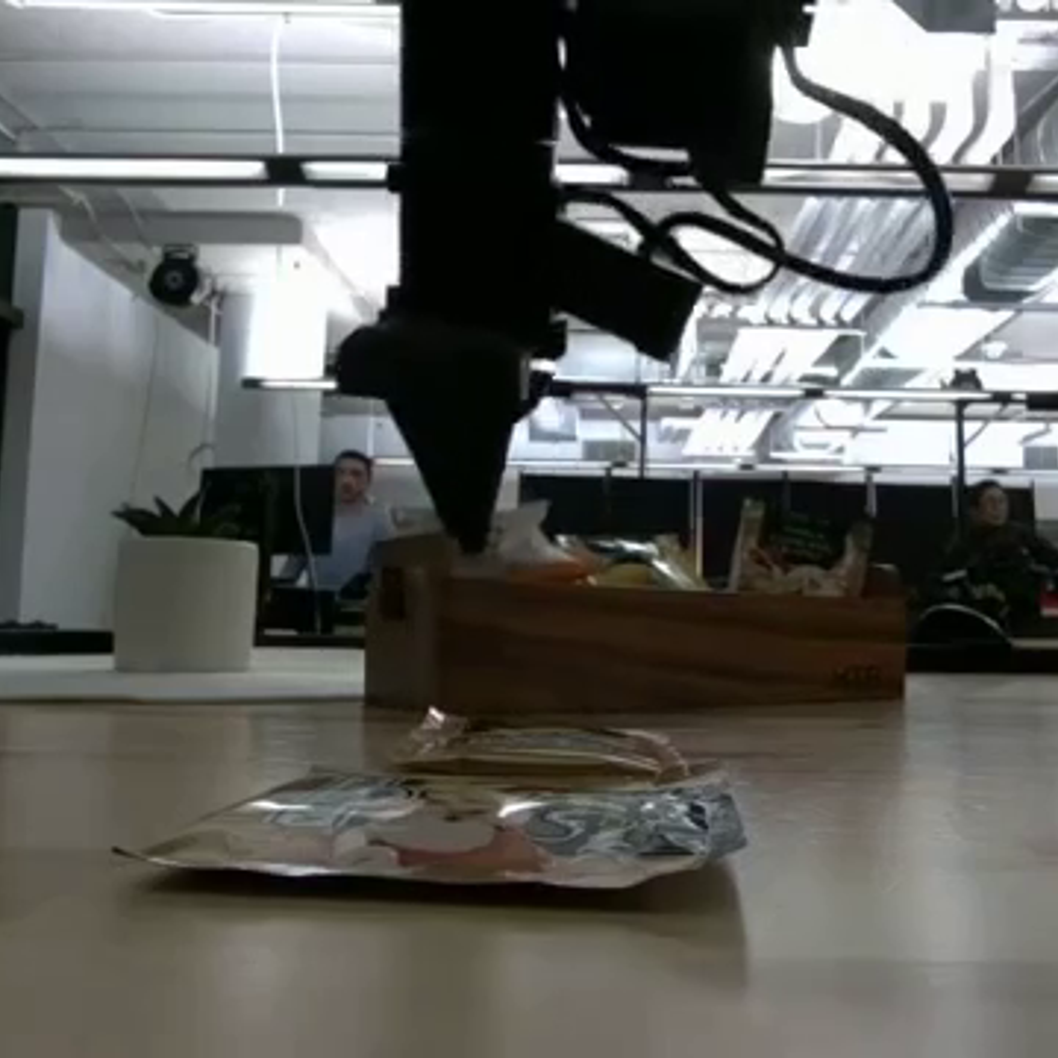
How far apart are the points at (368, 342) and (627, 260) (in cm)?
10.4
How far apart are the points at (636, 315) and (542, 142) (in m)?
0.07
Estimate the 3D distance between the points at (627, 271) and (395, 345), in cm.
9.8
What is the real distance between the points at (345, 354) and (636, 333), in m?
0.11
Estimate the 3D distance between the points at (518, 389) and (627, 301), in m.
0.08
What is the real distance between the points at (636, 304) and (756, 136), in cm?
6.8
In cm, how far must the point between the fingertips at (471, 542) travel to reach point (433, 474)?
3.6
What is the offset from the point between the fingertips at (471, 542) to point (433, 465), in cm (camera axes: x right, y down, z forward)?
-1.2, -3.0, -2.4
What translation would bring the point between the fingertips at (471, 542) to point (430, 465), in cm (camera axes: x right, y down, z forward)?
-1.3, -3.0, -2.4
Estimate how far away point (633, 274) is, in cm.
33.8
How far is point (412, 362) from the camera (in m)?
0.28
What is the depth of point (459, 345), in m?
0.28
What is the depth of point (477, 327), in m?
0.28
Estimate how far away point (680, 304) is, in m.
0.34
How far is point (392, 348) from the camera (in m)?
0.28
